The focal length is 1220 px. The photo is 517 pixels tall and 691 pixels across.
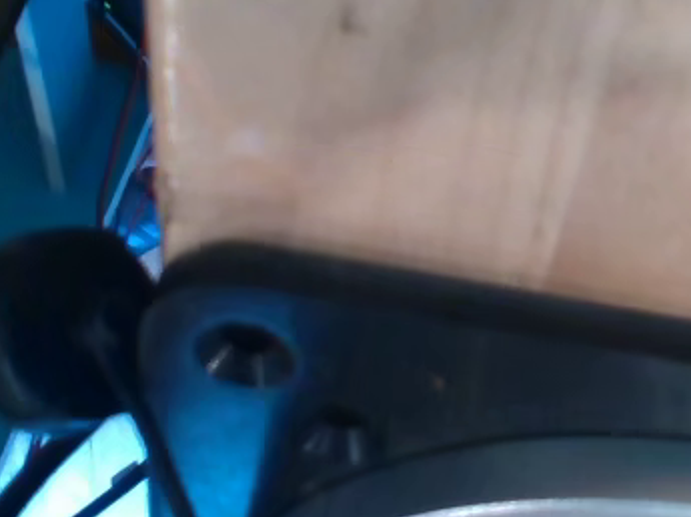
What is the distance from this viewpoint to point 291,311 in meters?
0.124

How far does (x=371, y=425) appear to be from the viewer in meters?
0.137

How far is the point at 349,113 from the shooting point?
0.367 feet

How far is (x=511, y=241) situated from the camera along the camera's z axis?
0.120 m

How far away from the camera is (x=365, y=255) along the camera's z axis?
0.125 m

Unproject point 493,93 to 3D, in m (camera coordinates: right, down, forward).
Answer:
(0.013, -0.015, 0.107)

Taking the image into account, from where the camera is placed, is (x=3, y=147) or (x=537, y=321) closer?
(x=537, y=321)

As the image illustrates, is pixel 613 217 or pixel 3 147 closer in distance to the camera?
pixel 613 217

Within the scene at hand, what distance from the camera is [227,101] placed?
4.45 inches

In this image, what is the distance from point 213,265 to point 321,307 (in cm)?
1.2

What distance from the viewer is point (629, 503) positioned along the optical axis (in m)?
0.133

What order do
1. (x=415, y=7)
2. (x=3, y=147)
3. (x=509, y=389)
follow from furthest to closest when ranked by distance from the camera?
(x=3, y=147), (x=509, y=389), (x=415, y=7)

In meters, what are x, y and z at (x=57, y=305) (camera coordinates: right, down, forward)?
(-0.032, 0.005, 0.135)

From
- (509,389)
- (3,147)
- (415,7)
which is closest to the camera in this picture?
(415,7)

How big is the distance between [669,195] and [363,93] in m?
0.030

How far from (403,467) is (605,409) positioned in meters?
0.026

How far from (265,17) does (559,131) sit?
28mm

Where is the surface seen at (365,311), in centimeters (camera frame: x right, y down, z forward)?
(0.2, 0.5, 12.2)

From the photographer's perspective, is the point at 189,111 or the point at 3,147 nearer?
the point at 189,111

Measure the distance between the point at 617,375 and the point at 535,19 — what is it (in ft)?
0.135

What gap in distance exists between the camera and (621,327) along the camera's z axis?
123 millimetres

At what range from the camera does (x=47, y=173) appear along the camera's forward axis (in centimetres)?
92.4
